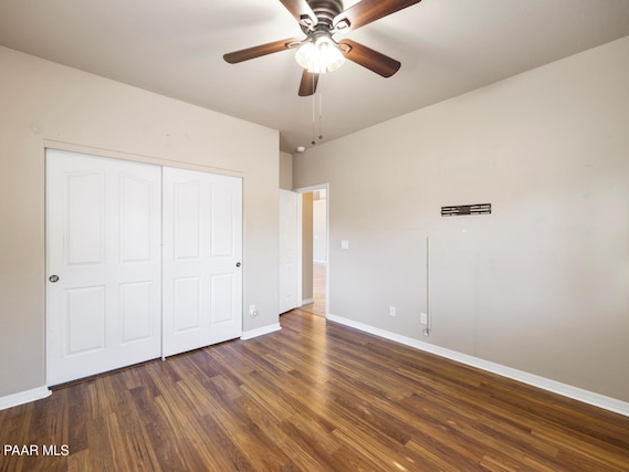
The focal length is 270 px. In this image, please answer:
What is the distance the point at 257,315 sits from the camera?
11.8 ft

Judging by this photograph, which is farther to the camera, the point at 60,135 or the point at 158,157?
the point at 158,157

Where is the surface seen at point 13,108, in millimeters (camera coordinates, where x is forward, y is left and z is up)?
(2144, 2404, 1016)

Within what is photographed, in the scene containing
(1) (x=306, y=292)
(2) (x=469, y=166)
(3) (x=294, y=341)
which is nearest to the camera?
(2) (x=469, y=166)

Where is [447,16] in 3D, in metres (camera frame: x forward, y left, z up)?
(1.80, -0.88, 1.46)

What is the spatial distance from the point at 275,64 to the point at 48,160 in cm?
211

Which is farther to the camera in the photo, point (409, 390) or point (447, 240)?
point (447, 240)

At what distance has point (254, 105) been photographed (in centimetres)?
305

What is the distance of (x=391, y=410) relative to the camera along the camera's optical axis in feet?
6.82

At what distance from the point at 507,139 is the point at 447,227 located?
3.23ft

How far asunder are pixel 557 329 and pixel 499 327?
43 centimetres

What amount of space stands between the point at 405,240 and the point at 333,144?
6.21 feet

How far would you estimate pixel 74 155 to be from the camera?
7.92 feet

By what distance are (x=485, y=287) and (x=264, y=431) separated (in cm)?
237

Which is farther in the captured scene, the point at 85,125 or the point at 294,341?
the point at 294,341

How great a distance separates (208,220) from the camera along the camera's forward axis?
322 cm

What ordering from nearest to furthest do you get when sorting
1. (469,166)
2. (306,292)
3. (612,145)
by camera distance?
(612,145) → (469,166) → (306,292)

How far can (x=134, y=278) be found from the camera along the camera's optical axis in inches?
108

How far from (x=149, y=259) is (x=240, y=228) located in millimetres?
1069

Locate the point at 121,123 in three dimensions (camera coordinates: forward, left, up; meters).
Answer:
(2.61, 1.88, 1.09)

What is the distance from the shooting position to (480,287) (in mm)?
2750

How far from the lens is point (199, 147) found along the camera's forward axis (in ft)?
10.2

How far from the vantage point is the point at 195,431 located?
6.07 feet
